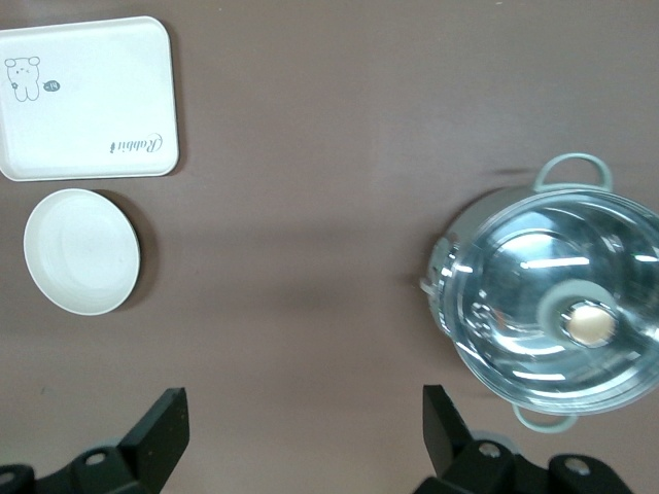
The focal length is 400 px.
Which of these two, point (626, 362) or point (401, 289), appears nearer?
point (626, 362)

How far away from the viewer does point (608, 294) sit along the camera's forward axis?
1.239 ft

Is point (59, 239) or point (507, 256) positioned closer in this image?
point (507, 256)

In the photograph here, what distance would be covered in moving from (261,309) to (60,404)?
0.433 m

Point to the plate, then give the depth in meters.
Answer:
[79, 250], 0.641 meters

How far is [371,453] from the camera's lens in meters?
0.624

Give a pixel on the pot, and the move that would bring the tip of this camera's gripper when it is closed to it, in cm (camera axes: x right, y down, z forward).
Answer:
(556, 298), offset (22.7, -1.1, 21.8)

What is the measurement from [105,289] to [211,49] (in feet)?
1.347

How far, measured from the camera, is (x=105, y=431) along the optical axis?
2.301 ft

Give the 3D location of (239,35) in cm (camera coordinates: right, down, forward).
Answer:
(-12.8, -29.4, 54.6)

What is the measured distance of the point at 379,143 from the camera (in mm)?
542

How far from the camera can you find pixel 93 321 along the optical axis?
2.184ft

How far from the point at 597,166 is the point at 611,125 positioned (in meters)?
0.137

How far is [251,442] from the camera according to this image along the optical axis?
655mm

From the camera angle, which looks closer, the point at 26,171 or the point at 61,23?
the point at 61,23

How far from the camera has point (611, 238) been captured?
1.476 feet

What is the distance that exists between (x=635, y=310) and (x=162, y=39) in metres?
0.702

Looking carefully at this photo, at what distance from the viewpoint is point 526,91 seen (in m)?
0.503

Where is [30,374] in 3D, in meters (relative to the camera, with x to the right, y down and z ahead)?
(-0.539, 0.225, 0.705)
